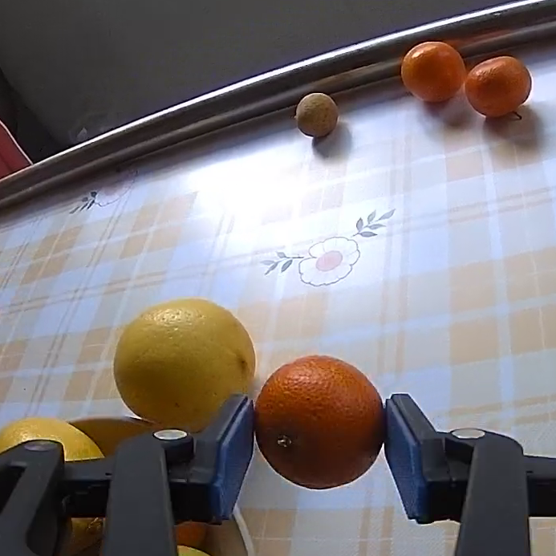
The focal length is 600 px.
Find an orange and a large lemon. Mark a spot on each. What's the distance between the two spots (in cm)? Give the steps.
Orange: pixel (320, 417), depth ≈ 13.0 cm
Large lemon: pixel (182, 355), depth ≈ 22.1 cm
Difference in the image plane ≈ 5.1 cm
Depth difference = 22.1 − 13.0 = 9.1 cm
Distance = √(difference in the image plane² + depth difference²) = √(5.1² + 9.1²) = 10.4 cm
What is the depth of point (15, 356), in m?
0.356
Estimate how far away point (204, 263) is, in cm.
33.2
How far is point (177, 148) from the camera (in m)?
0.441
